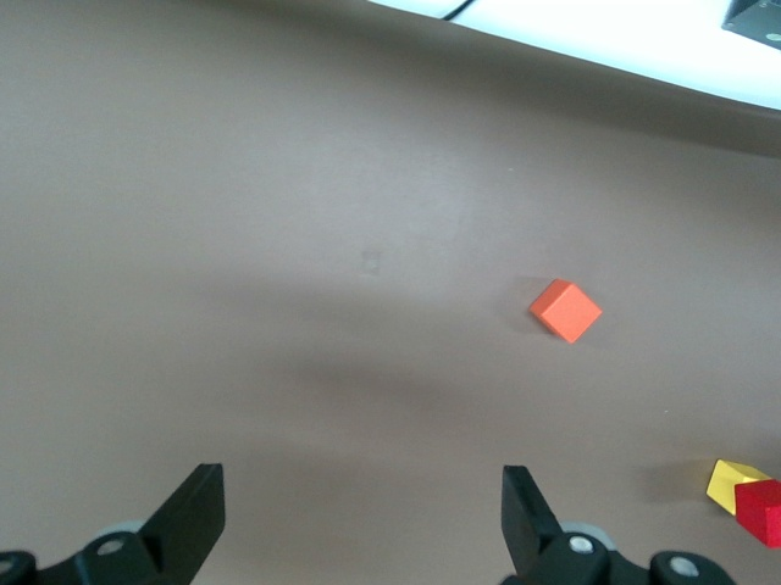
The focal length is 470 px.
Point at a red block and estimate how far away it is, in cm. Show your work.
Location: (758, 499)
Endpoints: (757, 482), (757, 538)
Apparent span = 538 - 482 = 56 px
Actual span ≈ 6.0 cm
Depth = focal length · actual span / apparent span = 470 · 6.0 / 56 = 50.4 cm
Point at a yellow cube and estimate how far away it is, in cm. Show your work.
Location: (730, 474)
Endpoints: (717, 502), (746, 465)
Apparent span = √((746 - 717)² + (502 - 465)²) = 47 px
Actual span ≈ 5.9 cm
Depth = focal length · actual span / apparent span = 470 · 5.9 / 47 = 59.0 cm
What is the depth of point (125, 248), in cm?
54.7
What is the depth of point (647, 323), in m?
0.572
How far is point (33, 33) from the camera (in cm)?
51.4
